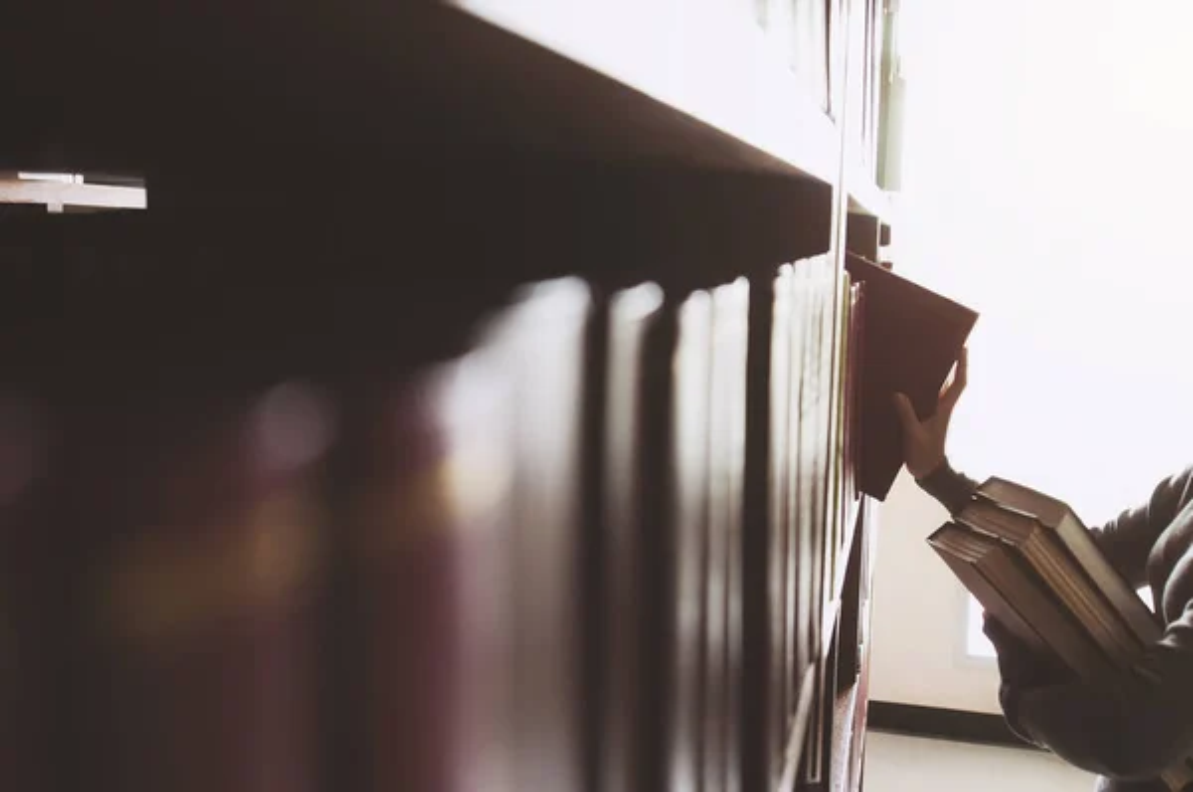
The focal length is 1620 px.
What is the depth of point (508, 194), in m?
1.088
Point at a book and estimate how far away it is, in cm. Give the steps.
Position in the image: (901, 363)
Edge pixels: (877, 498), (913, 283)
Size in pixels = √((913 - 877)² + (498 - 283)²) = 218 px
Real size ≈ 26.0 cm
Depth = focal length · real size / size in pixels = 1620 · 26.0 / 218 = 193.2 cm
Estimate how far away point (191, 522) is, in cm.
82.2
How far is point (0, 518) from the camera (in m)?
0.812
